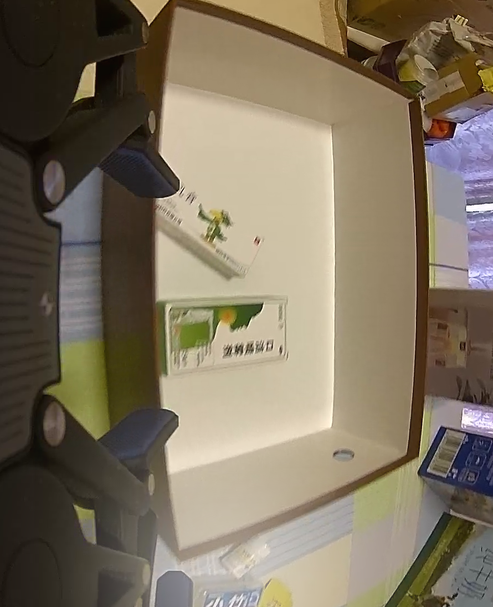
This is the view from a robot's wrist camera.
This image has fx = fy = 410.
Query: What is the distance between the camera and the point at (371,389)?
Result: Depth: 36.7 centimeters.
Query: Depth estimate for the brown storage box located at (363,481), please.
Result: The camera is 29.0 centimeters from the brown storage box located at (363,481).
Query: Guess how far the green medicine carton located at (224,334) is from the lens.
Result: Around 30.4 centimeters.
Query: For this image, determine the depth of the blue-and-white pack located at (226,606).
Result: Its depth is about 31.9 centimeters.
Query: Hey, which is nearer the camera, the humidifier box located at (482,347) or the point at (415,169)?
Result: The point at (415,169) is closer to the camera.
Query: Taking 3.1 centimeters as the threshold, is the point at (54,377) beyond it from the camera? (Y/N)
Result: Y
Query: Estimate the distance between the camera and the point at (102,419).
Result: It's 28.3 centimeters away.
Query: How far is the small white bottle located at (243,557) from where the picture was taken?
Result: It's about 33.8 centimeters away.
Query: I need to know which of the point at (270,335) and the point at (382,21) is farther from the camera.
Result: The point at (382,21).
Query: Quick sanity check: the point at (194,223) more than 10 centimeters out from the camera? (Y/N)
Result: Y
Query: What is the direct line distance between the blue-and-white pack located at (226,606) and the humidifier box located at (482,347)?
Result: That's roughly 36.7 centimeters.
